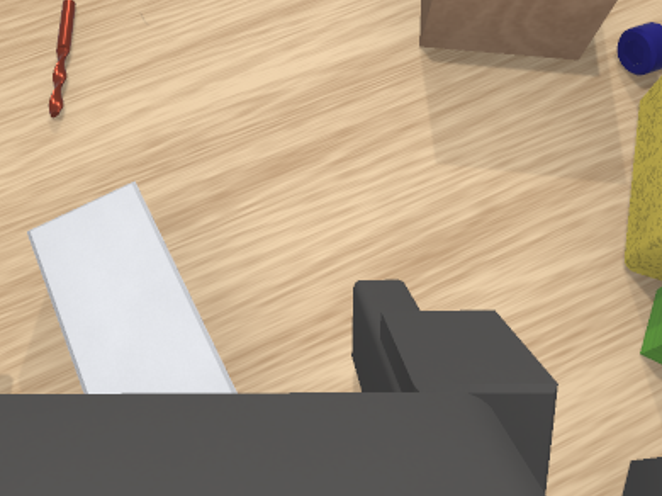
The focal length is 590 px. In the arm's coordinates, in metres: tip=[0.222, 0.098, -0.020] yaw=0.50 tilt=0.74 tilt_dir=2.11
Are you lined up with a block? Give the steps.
Block: at (124, 301)
Spot straight below the gripper: (161, 329)
Gap right in the image ≈ -0.011 m
Gap up in the image ≈ 0.008 m
Image right, in the arm's axes = (cos(yaw), sin(yaw)) = (cos(0.50), sin(0.50)) = (0.878, 0.479)
Image up, in the arm's axes = (-sin(yaw), cos(yaw)) = (-0.479, 0.878)
Move = gap right · image right + gap up · image up = -0.011 · (0.878, 0.479) + 0.008 · (-0.479, 0.878) = (-0.013, 0.002) m
Goal = tip + move = (0.222, 0.098) + (-0.013, 0.002) = (0.209, 0.100) m
Distance to move = √((-0.013)² + 0.002²) = 0.013 m
Lined up (within 0.02 m)? 0.013 < 0.02, so yes
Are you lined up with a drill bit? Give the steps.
Drill bit: at (61, 55)
Spot straight below the gripper: (161, 329)
Gap right in the image ≈ -0.057 m
Gap up in the image ≈ 0.123 m
Image right, in the arm's axes = (cos(yaw), sin(yaw)) = (cos(0.50), sin(0.50)) = (0.878, 0.479)
Image up, in the arm's axes = (-sin(yaw), cos(yaw)) = (-0.479, 0.878)
Move = gap right · image right + gap up · image up = -0.057 · (0.878, 0.479) + 0.123 · (-0.479, 0.878) = (-0.109, 0.081) m
Goal = tip + move = (0.222, 0.098) + (-0.109, 0.081) = (0.113, 0.179) m
Distance to move = √((-0.109)² + 0.081²) = 0.136 m
Lined up (within 0.02 m)? 0.136 ≥ 0.02, so no
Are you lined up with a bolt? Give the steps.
Bolt: at (649, 46)
Spot straight below the gripper: (161, 329)
Gap right in the image ≈ 0.172 m
Gap up in the image ≈ 0.104 m
Image right, in the arm's axes = (cos(yaw), sin(yaw)) = (cos(0.50), sin(0.50)) = (0.878, 0.479)
Image up, in the arm's axes = (-sin(yaw), cos(yaw)) = (-0.479, 0.878)
Move = gap right · image right + gap up · image up = 0.172 · (0.878, 0.479) + 0.104 · (-0.479, 0.878) = (0.101, 0.174) m
Goal = tip + move = (0.222, 0.098) + (0.101, 0.174) = (0.323, 0.272) m
Distance to move = √(0.101² + 0.174²) = 0.201 m
Lined up (within 0.02 m)? 0.201 ≥ 0.02, so no
